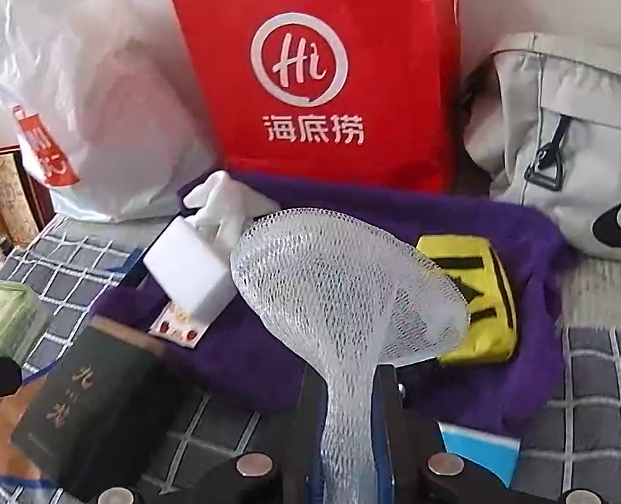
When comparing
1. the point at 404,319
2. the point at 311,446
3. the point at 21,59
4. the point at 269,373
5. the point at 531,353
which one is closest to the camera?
the point at 311,446

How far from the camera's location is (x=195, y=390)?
312 millimetres

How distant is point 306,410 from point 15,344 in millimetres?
182

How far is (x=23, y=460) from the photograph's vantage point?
0.939ft

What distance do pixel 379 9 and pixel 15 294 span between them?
30.1 cm

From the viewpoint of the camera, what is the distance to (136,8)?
0.462 meters

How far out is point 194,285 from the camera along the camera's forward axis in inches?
13.05

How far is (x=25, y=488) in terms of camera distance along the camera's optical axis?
267 millimetres

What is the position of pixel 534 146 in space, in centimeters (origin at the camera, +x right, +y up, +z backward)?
(18.1, 8.8, -32.5)

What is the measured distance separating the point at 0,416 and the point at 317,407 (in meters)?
0.384

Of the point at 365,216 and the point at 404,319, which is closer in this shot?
the point at 404,319

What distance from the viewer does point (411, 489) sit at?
0.227 ft

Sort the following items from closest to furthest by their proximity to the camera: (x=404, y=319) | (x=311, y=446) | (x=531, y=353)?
(x=311, y=446), (x=404, y=319), (x=531, y=353)

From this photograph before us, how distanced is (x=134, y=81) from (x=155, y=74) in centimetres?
4.1

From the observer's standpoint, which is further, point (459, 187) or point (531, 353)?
point (459, 187)

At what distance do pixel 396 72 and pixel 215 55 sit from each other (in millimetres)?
163

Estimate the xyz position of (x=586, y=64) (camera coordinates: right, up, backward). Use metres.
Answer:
(0.200, 0.142, -0.263)

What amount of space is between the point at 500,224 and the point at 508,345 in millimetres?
122

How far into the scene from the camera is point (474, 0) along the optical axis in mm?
355

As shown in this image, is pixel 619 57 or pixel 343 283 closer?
pixel 343 283

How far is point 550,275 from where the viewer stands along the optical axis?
0.290 metres

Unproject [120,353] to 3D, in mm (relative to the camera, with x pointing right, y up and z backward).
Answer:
(-128, -67, -276)

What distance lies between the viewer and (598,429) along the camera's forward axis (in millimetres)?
226
